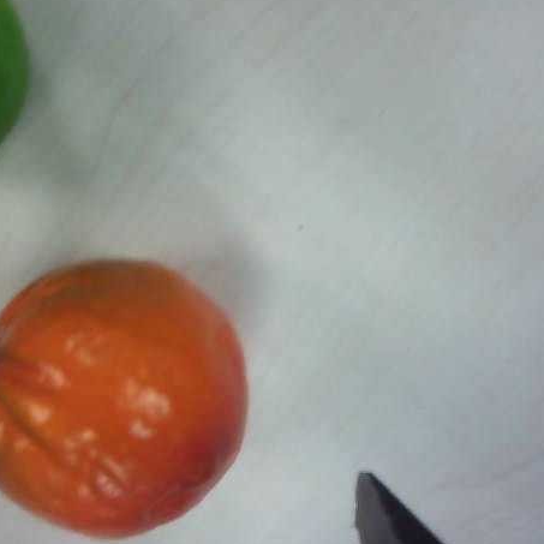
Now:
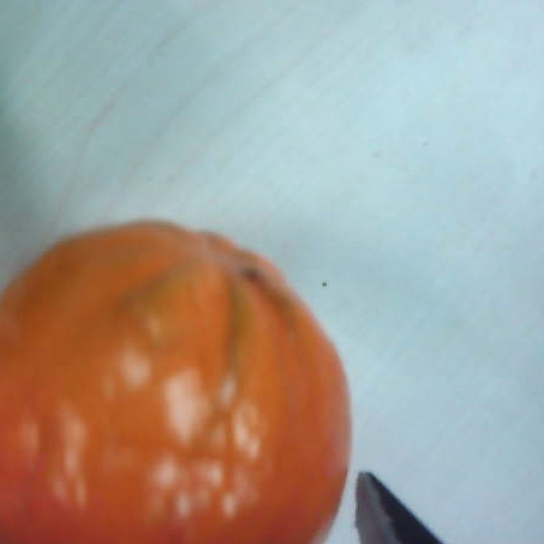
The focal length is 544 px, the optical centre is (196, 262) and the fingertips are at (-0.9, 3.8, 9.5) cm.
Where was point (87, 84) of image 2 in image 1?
[110, 78]
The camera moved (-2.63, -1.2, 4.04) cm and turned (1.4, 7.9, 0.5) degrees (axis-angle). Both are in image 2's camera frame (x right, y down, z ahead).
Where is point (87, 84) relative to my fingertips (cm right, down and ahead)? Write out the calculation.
Match in image 1: (110, 78)
Lens distortion: small
Corrected for the turn = (110, 78) rotated by (-1.4, -7.9, -0.5) degrees = (30, 88)
Parallax in x = 30 - 87 = -57 px
Pixels from centre = 30 - 196 = -166 px
Depth = (focal length · move right - pixels from centre · move ahead) / parallax = (544 · (-2.63) - (-166) · 4.04) / (-57) = (-1430.72 - (-670.64)) / (-57) = -760.08 / (-57) = 13.3 cm
Right of the camera = (x - centre x) · depth / focal length = (87 - 196) · 13.3 / 544 = -2.7 cm
Down from the camera = (y - centre y) · depth / focal length = (84 - 262) · 13.3 / 544 = -4.4 cm
Offset = (right, down, depth) - fingertips = (-2.7, -4.4, 13.3) - (-0.9, 3.8, 9.5) = (-1.8, -8.2, 3.8) cm
Between the fingers? no
